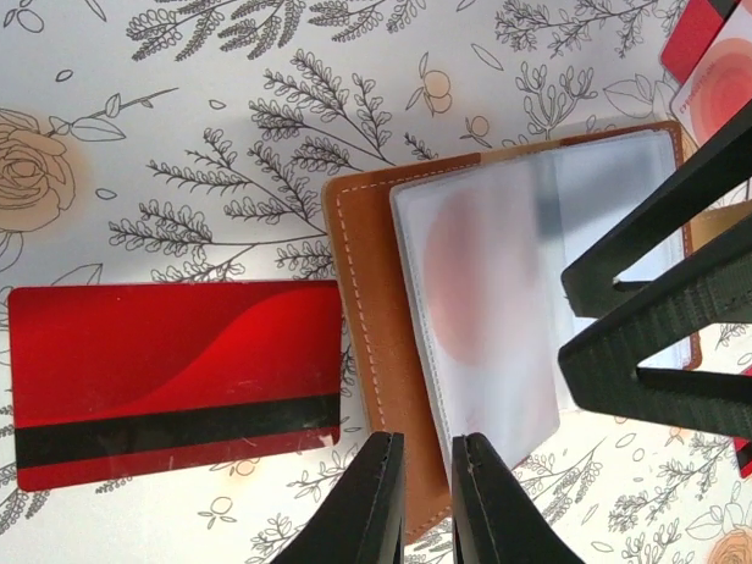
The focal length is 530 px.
### If we keep only the pixel columns to the right of the wallet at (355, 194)'s center, is the red card at (176, 375)'s center kept?
no

### Which should a helper touch first if told to work through the objects from left to right in this photo, the red card at (176, 375) or the wallet?
the red card

